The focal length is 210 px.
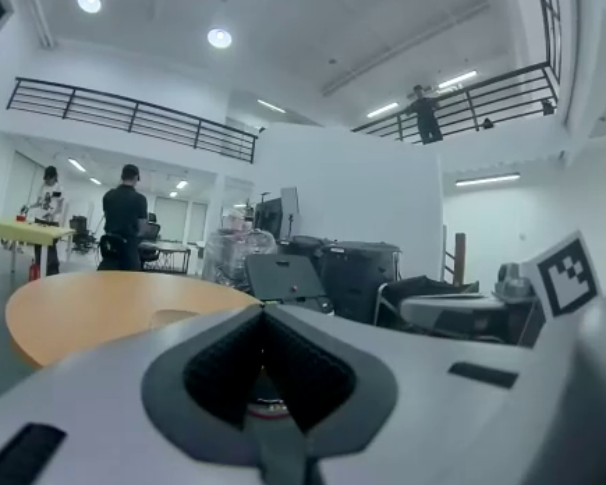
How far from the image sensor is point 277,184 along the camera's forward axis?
378.3 centimetres

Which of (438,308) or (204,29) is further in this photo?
(204,29)

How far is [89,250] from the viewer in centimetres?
473.1

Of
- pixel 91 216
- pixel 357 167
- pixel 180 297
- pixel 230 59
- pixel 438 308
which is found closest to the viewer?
pixel 438 308

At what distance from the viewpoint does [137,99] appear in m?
3.021

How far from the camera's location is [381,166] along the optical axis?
2324 mm

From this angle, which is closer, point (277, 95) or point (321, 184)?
point (321, 184)

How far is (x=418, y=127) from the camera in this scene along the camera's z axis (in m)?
3.459

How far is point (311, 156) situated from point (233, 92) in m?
3.686

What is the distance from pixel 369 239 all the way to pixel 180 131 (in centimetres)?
439.2

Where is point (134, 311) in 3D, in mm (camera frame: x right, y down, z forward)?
(-555, 266, 579)

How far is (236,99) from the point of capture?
4950mm

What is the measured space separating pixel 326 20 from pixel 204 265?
18.040ft

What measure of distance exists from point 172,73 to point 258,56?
2.348 meters

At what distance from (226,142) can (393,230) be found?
4.096m

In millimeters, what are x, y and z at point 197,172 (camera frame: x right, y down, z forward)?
(-2359, -1547, 4130)

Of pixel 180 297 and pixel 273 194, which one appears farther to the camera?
pixel 273 194

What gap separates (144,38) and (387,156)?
592.8cm

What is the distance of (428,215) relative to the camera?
1974mm

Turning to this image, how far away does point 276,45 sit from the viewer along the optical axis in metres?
3.788

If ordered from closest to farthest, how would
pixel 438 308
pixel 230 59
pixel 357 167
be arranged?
pixel 438 308
pixel 357 167
pixel 230 59

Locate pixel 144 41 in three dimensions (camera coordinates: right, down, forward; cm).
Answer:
(-357.9, -469.5, 260.9)

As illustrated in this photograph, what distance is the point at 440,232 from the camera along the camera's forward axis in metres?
1.890
